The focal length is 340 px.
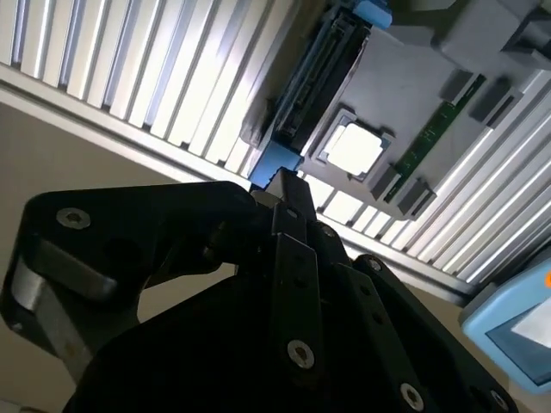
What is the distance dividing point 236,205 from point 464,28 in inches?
5.42

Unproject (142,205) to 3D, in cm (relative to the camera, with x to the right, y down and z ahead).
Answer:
(-3.5, 0.0, 8.9)

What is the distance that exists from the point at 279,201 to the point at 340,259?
35 millimetres

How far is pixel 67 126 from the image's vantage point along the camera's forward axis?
331 mm

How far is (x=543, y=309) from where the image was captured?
1.294ft

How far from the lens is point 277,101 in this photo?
29.0 cm

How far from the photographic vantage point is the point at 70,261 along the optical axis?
0.217 feet

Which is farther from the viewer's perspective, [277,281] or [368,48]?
[368,48]

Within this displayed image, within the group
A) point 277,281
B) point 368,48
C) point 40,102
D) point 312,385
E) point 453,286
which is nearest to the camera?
point 312,385

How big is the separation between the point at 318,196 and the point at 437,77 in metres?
0.157

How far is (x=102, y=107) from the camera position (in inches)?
12.79

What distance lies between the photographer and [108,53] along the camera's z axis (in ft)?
0.982

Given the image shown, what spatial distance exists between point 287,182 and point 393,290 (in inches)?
2.51

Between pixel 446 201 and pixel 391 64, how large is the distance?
162 mm

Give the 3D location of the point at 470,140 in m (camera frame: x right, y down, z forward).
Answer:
(0.187, -0.061, 0.322)

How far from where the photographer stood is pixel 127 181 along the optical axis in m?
0.364

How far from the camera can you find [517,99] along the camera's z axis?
287mm

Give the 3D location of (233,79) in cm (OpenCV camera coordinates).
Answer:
(-3.6, -11.3, 30.7)

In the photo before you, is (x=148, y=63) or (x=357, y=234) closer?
(x=148, y=63)

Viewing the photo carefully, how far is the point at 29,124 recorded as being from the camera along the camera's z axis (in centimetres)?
33.4

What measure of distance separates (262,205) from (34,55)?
0.997ft

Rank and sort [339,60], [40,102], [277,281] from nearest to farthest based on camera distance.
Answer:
1. [277,281]
2. [339,60]
3. [40,102]

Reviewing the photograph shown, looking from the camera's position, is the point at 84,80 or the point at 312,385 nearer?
the point at 312,385
